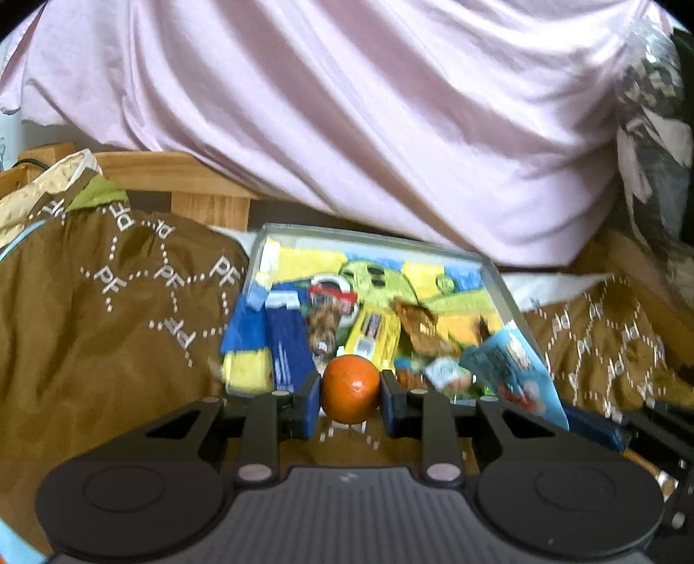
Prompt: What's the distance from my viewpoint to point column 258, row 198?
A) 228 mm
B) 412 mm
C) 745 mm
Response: B

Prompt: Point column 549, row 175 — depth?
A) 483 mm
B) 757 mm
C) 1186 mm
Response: A

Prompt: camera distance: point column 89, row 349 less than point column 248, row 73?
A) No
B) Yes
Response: B

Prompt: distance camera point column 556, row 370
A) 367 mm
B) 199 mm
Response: A

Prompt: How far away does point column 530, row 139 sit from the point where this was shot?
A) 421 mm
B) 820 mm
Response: A

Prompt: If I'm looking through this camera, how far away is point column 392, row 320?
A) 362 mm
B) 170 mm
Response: A

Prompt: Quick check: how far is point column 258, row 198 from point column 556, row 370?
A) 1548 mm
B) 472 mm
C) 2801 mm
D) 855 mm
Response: B

